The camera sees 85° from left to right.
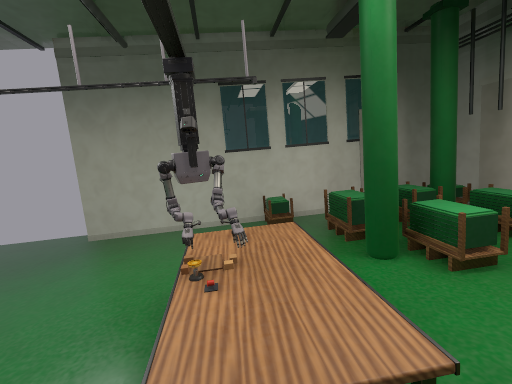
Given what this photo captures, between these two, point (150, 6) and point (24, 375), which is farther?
point (24, 375)

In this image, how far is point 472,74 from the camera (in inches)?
219.17

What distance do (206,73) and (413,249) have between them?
5173 millimetres

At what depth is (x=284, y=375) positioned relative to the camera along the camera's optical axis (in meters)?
1.08

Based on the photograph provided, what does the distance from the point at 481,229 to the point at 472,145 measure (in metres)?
3.90

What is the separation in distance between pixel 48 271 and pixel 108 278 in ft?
4.35

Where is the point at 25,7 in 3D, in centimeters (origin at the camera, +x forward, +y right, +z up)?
(442.1, -365.3, 292.4)

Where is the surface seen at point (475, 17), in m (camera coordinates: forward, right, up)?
(5.416, 4.262, 3.388)

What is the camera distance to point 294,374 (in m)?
1.08

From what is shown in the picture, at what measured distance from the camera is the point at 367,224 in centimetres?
395.0

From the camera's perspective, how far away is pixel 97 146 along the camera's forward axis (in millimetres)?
5916

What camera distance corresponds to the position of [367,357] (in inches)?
44.68

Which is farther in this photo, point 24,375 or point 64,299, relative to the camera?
point 64,299

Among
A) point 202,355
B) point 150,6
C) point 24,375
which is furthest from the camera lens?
point 24,375

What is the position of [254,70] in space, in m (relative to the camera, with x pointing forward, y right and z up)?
(6.156, -0.033, 2.681)

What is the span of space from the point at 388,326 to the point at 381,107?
2.98m

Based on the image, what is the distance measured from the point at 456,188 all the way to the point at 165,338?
6.66 metres

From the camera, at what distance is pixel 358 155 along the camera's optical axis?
22.166ft

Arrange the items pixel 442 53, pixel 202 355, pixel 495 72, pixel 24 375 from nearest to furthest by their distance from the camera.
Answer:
1. pixel 202 355
2. pixel 24 375
3. pixel 442 53
4. pixel 495 72

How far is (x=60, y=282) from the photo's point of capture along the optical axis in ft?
13.35

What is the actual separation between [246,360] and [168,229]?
18.103 ft

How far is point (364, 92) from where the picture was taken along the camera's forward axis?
144.58 inches

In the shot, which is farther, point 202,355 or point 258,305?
point 258,305
